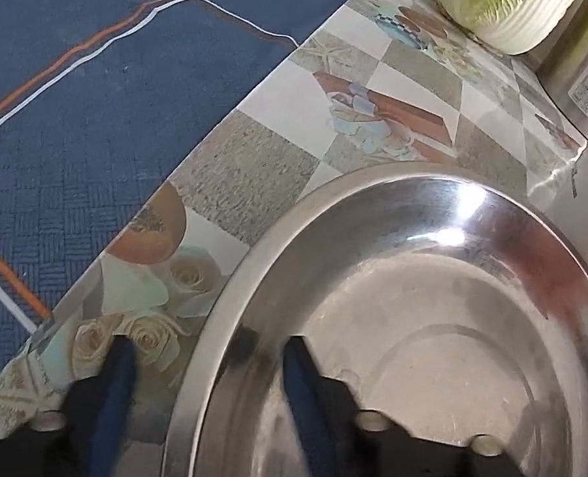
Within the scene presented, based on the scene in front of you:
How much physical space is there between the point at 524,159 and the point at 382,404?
22.7cm

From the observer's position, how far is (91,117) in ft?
0.524

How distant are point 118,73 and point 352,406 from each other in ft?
0.610

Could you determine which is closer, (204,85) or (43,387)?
(43,387)

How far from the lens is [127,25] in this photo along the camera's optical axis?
202 millimetres

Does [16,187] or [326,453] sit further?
[16,187]

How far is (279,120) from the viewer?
19.3 centimetres

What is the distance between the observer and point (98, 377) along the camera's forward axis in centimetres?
8.5

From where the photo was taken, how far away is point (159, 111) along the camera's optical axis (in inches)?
6.81

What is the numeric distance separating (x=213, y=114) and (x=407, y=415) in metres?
0.156

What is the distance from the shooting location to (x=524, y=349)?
17.5 cm

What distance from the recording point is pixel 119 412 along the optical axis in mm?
86

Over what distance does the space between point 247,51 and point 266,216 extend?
11.6 centimetres

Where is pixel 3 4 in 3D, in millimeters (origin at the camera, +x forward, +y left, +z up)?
(188, 190, 168)

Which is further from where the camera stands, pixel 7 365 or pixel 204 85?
pixel 204 85

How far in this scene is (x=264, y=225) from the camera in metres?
0.159

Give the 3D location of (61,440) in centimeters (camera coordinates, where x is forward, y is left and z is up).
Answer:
(6.3, 4.5, -4.1)

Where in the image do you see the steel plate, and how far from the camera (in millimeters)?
(436, 318), 164 millimeters
